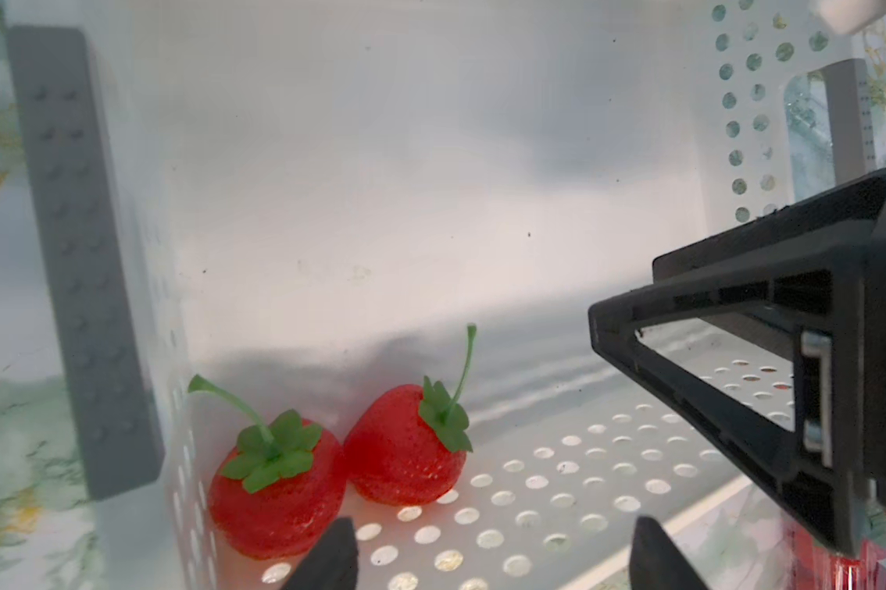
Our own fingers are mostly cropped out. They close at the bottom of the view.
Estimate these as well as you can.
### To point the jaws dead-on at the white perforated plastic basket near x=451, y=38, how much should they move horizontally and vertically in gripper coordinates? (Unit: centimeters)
Left 1.3 cm, up 6.2 cm.

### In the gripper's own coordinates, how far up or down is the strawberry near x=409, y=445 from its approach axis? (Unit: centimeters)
Down 5.3 cm.

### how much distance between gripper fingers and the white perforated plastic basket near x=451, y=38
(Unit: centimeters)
~19.2 cm.

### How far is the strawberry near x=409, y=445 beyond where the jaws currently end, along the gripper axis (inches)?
~2.9 in.

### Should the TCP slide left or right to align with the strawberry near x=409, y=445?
Left.

